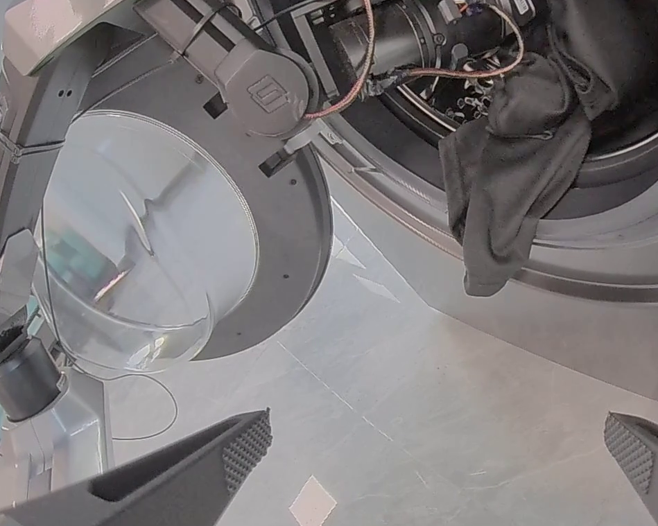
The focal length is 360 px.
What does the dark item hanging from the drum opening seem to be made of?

It seems to be made of fabric.

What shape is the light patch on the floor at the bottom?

It is diamond-shaped.

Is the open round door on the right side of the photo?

No, it is on the left side.

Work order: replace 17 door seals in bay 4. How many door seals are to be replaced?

The work order calls for 17 door seals to be replaced.

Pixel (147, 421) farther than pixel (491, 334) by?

Estimated 23.0 inches.

